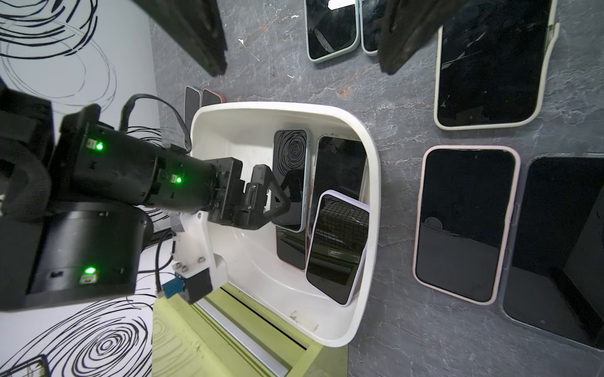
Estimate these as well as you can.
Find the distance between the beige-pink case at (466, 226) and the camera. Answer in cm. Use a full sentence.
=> The camera is separated from the beige-pink case at (466, 226) by 21.4 centimetres.
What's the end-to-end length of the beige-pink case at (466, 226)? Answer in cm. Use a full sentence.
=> The real-world length of the beige-pink case at (466, 226) comes to approximately 15.3 centimetres.
